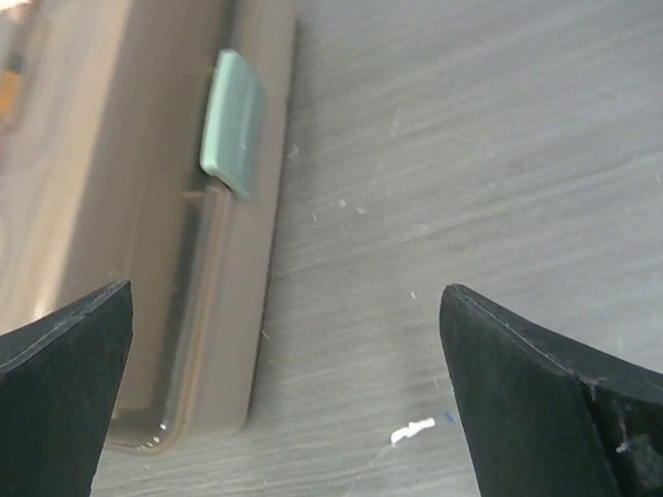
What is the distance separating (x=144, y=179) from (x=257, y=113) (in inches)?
4.07

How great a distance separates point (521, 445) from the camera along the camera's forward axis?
0.333ft

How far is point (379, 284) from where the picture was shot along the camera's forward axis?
397 mm

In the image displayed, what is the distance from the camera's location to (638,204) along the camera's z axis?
35.7 cm

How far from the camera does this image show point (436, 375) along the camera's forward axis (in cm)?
36.4

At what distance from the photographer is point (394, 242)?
40.4cm

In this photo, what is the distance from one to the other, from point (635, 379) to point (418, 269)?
308 millimetres

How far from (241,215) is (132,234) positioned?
0.09 meters

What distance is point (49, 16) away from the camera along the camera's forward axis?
311mm

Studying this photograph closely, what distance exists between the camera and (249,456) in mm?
389

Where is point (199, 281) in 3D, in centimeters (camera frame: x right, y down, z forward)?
(-8.3, 2.1, 32.8)

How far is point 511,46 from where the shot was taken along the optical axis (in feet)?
1.39

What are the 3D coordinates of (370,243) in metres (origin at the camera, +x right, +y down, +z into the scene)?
(0.029, -0.004, 0.410)

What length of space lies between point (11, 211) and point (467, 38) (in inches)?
14.38

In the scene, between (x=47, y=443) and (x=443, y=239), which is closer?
(x=47, y=443)

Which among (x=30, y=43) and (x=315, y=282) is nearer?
(x=30, y=43)

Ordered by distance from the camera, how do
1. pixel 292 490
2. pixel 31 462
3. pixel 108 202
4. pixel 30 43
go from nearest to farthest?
1. pixel 31 462
2. pixel 108 202
3. pixel 30 43
4. pixel 292 490

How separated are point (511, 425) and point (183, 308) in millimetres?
248

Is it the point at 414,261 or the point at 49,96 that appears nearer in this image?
the point at 49,96

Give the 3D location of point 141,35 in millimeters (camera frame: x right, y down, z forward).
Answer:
(-113, -127, 303)

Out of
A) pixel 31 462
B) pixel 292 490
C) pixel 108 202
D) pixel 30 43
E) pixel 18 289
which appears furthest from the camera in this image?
pixel 292 490

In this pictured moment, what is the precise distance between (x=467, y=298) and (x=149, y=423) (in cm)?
22.9

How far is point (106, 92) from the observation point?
0.28 m
